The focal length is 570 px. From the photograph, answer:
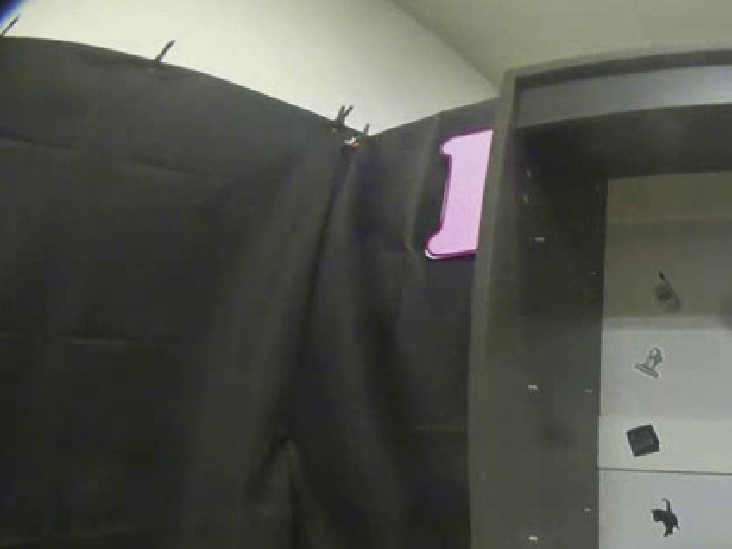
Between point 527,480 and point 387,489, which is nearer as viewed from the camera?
point 527,480

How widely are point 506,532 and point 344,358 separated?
666 millimetres

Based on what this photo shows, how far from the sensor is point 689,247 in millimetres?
627

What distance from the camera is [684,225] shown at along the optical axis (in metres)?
0.642

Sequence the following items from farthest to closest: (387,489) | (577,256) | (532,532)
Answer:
(387,489) → (577,256) → (532,532)

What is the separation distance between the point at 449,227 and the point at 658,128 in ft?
1.864

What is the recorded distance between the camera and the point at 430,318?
982mm

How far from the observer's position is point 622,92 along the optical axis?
19.14 inches

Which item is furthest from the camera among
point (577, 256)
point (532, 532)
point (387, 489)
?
point (387, 489)

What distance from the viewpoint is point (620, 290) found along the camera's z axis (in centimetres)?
66.7

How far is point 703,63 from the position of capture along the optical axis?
44.0 cm

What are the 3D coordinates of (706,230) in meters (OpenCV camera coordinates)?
(0.410, -0.081, 0.620)

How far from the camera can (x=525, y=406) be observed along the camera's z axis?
0.494 m

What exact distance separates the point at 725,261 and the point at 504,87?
1.186 feet

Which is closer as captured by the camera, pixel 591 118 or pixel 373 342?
pixel 591 118

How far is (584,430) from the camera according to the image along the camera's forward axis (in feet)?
1.910

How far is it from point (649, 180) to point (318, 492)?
84.4 cm

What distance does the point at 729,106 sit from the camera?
0.419 meters

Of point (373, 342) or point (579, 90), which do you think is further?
point (373, 342)

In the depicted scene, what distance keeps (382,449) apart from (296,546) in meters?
0.316

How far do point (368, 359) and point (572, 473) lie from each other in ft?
1.814

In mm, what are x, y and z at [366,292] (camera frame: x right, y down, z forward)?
(3, 40, 1120)

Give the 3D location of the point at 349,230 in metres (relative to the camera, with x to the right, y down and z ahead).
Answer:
(-0.040, -0.105, 1.210)
